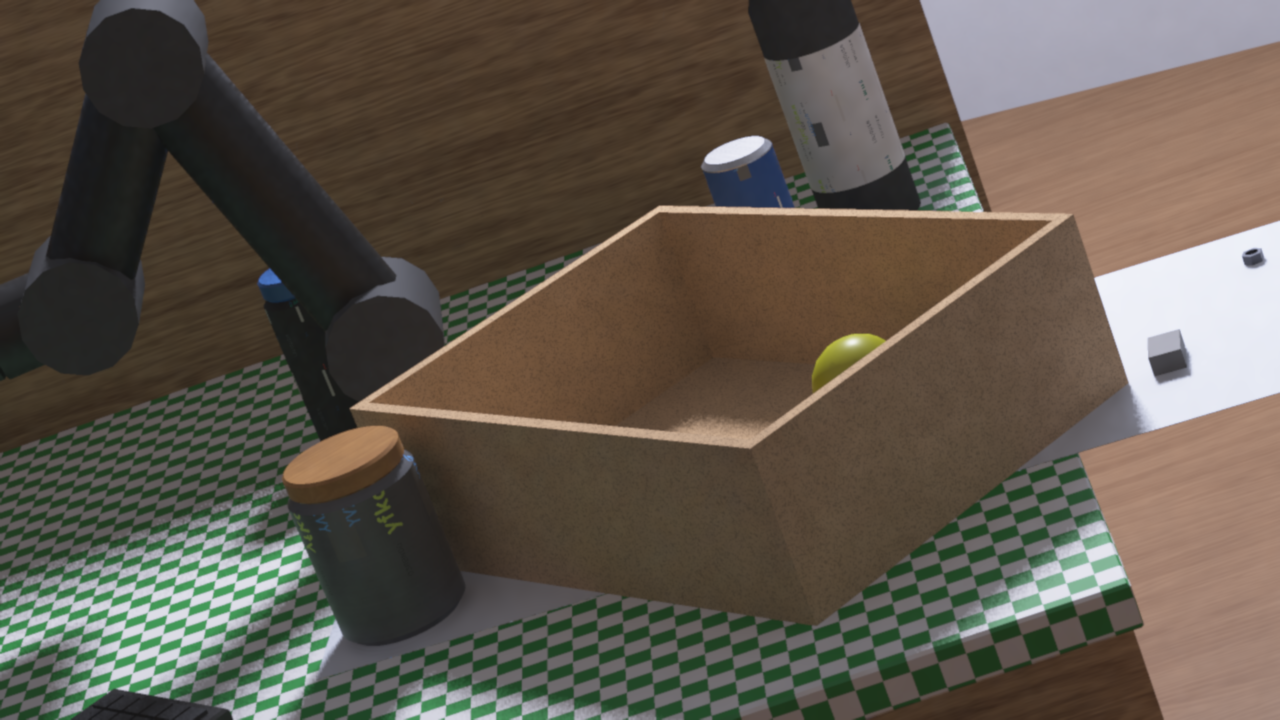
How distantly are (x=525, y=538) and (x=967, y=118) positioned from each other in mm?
2653

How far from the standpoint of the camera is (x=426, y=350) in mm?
2427

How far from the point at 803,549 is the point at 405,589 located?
0.311 metres

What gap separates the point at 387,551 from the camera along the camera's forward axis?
2.204 meters

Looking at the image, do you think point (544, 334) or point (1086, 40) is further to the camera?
point (1086, 40)

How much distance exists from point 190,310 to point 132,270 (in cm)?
39.5

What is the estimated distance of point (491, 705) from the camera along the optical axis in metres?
2.094

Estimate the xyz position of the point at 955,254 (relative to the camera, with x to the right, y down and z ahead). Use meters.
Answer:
(0.205, -0.068, 2.245)

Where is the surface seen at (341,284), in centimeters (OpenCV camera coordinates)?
(-20.9, -5.3, 242.0)

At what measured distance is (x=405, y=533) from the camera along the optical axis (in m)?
2.207

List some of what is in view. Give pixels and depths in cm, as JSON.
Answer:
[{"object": "jar", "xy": [373, 536], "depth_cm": 219.8}]

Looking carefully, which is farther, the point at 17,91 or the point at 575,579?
the point at 17,91

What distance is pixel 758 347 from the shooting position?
244.9 centimetres

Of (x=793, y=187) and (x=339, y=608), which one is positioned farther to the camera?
(x=793, y=187)

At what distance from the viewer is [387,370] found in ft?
7.969

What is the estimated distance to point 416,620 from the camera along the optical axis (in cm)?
222.1

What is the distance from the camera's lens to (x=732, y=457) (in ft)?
6.603

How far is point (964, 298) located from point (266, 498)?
2.211 ft
